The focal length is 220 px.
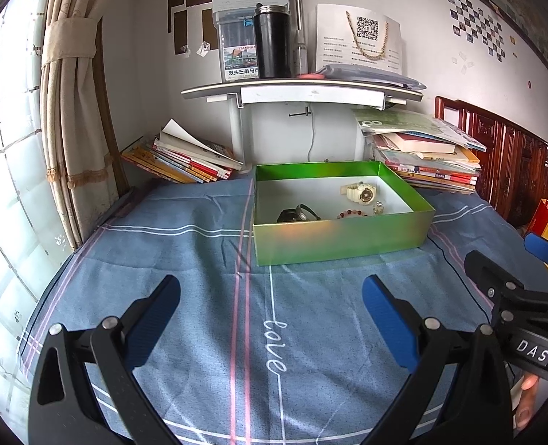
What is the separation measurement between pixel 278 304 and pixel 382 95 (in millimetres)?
367

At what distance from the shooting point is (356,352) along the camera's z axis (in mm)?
198

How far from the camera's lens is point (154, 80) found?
0.50 m

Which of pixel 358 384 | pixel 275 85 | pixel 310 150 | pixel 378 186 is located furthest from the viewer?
pixel 310 150

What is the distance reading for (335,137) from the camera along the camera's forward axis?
635mm

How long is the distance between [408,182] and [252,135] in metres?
0.46

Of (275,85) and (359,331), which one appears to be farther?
(275,85)

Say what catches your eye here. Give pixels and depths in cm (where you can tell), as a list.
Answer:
- blue cloth (205, 309): 24.9 cm
- black watch (297, 214): 35.9 cm
- green box (343, 238): 29.1 cm
- cream watch (360, 193): 41.4 cm
- beaded bracelet (352, 212)

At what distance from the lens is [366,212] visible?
1.349 ft

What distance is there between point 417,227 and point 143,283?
42.1cm

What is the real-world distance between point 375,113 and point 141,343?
57.1 centimetres

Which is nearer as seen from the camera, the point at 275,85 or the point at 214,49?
the point at 275,85

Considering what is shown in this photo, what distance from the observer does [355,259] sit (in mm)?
314

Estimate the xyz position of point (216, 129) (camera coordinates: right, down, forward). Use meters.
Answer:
(-0.171, -0.276, 0.610)

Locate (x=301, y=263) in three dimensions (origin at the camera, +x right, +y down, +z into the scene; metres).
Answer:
(0.039, 0.059, 0.316)

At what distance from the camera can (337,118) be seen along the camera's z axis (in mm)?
599

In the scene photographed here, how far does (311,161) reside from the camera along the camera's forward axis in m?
0.68

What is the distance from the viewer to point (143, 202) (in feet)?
1.60
